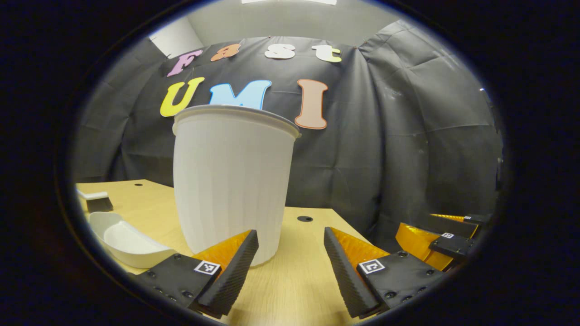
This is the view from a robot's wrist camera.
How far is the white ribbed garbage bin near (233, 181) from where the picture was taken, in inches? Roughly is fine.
Its depth is about 7 in.
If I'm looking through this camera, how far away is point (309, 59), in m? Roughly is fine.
Around 0.79 m.
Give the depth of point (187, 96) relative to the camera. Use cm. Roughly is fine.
The depth is 71 cm.
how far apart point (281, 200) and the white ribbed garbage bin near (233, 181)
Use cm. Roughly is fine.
10 cm
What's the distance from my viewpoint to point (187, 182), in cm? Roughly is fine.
It's about 16 cm away.
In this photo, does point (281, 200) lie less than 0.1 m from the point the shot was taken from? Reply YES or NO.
NO
